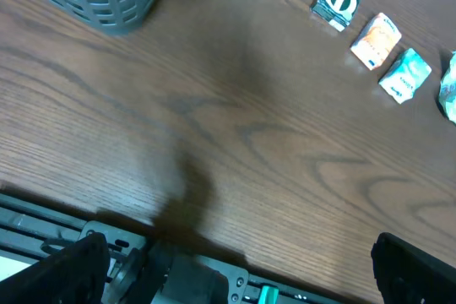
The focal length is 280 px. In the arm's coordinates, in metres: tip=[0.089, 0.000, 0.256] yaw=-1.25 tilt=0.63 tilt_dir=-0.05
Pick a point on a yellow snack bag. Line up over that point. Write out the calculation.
Yellow snack bag: pixel (377, 39)
Spot straight below the gripper: (184, 204)
Offset right in the image ≈ 0.286 m
Offset up in the image ≈ 0.253 m
Image right, in the arm's axes = (cos(yaw), sin(yaw)) = (cos(-1.25), sin(-1.25)) = (0.315, -0.949)
Image up, in the arm's axes = (-sin(yaw), cos(yaw)) = (0.949, 0.315)
Move = offset right × image right + offset up × image up = 0.286 × (0.315, -0.949) + 0.253 × (0.949, 0.315) = (0.330, -0.192) m
Target = tip + move = (0.089, 0.000) + (0.330, -0.192) = (0.419, -0.192) m
Length of the move = √(0.330² + (-0.192)²) = 0.382 m
Lined up to begin with (within 0.02 m)? 0.382 ≥ 0.02, so no
